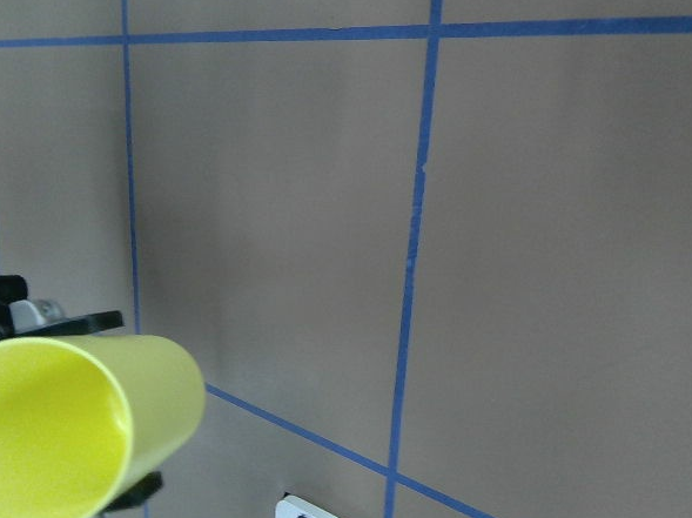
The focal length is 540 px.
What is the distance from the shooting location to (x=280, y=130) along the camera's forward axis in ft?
1.726

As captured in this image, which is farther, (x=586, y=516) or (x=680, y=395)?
(x=586, y=516)

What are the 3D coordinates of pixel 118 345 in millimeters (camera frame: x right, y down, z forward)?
(-95, 36, 227)

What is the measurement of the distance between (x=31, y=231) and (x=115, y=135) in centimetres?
29.6

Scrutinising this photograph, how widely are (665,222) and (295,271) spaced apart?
0.327m

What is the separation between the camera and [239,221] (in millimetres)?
581

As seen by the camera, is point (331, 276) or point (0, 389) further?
point (331, 276)

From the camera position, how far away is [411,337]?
479 millimetres

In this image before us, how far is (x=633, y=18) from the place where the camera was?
34.0 cm

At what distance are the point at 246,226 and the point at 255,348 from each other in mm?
137

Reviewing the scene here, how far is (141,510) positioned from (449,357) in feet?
2.006

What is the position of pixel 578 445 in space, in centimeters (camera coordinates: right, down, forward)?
(17.7, 14.2, 40.8)

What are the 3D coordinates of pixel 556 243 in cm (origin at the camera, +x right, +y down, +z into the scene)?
(15.3, -1.1, 39.2)

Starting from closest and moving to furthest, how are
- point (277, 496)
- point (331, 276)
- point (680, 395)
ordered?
point (680, 395), point (331, 276), point (277, 496)

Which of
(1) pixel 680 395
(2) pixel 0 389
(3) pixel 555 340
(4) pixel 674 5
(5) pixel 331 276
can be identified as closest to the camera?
(2) pixel 0 389

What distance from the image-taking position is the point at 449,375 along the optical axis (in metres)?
0.463

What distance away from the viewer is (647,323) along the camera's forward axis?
0.365 m

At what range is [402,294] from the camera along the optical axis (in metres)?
0.477

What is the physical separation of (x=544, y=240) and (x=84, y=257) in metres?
0.647

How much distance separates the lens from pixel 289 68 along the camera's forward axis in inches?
19.94

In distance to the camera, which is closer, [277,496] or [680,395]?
[680,395]

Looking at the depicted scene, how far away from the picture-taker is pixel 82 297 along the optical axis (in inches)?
31.59

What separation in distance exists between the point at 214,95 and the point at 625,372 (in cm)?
45.9
